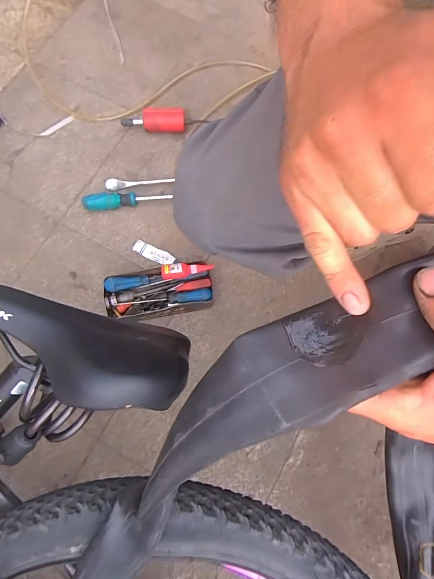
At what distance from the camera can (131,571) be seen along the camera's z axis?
0.310 m

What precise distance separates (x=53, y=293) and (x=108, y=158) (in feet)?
1.008

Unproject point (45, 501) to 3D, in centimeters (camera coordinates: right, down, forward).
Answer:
(-18.6, 23.0, 36.4)

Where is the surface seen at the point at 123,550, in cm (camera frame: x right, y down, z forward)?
(-8.7, 24.0, 31.0)

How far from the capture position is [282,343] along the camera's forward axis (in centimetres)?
18.3

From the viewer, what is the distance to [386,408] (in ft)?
0.560

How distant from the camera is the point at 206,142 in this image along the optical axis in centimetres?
34.4

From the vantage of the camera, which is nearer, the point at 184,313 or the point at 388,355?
the point at 388,355

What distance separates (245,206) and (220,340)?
1.162ft

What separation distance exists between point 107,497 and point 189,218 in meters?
0.302

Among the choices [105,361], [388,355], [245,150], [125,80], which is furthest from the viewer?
[125,80]

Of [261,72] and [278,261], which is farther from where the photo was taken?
[261,72]

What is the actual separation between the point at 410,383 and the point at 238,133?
273 mm

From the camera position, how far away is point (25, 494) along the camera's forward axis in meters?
0.559

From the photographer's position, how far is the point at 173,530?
33.1 centimetres

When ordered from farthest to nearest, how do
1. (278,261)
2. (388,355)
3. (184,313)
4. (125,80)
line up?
(125,80)
(184,313)
(278,261)
(388,355)

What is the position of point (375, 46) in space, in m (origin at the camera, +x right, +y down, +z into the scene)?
(0.066, -0.101, 0.140)

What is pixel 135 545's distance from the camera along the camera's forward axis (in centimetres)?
30.9

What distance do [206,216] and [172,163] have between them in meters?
0.444

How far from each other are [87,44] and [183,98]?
26.4 centimetres

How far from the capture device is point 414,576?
1.140 ft

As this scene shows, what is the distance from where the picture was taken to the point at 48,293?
629mm

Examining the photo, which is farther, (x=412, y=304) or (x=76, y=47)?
(x=76, y=47)
